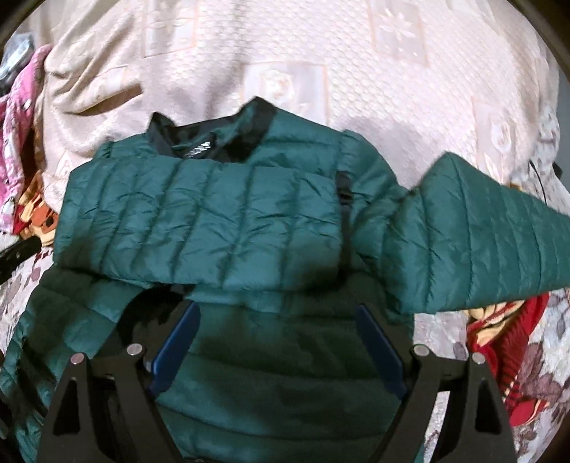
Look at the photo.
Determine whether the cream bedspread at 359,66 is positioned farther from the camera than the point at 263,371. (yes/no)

Yes.

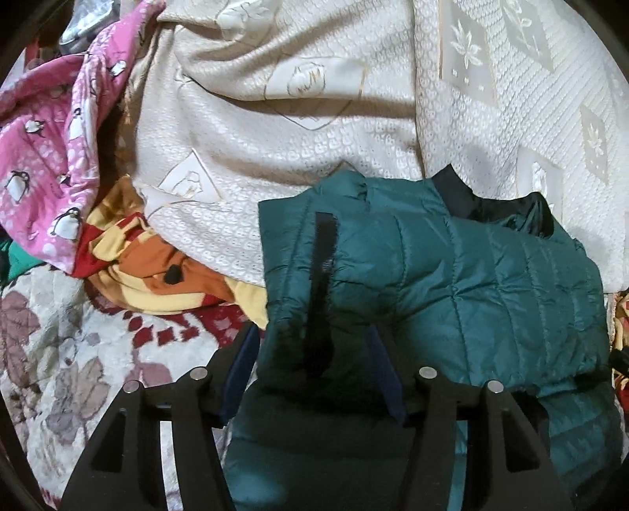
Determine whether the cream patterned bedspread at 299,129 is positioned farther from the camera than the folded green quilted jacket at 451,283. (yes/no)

Yes.

